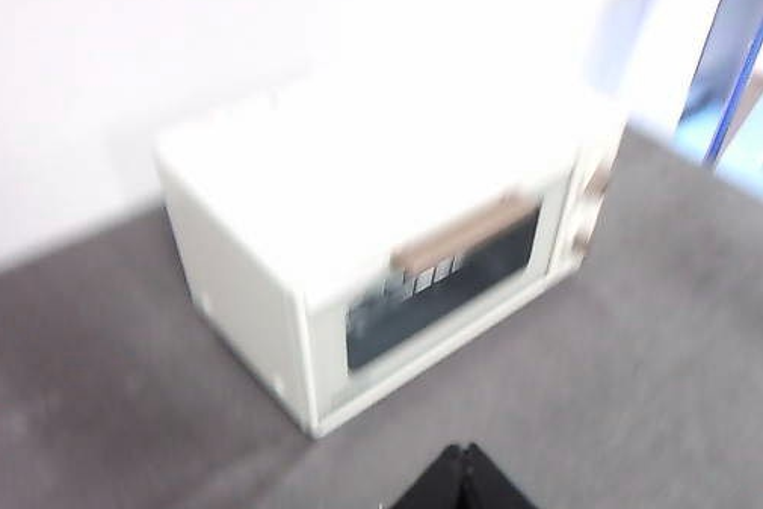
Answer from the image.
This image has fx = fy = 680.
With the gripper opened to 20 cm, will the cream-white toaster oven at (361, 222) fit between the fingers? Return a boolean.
False
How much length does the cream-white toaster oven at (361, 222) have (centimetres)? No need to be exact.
I'd say 40 cm.
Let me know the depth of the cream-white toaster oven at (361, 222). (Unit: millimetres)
It's roughly 511 mm from the lens.
